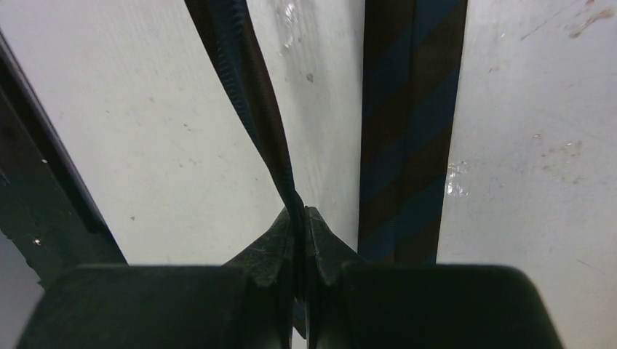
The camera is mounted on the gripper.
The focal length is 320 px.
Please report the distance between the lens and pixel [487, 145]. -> 16.8 cm
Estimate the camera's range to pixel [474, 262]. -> 20.6 cm
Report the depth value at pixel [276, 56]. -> 17.6 cm
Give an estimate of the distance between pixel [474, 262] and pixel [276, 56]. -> 18.0 cm
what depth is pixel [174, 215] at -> 26.6 cm
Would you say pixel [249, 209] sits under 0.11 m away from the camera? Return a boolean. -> False
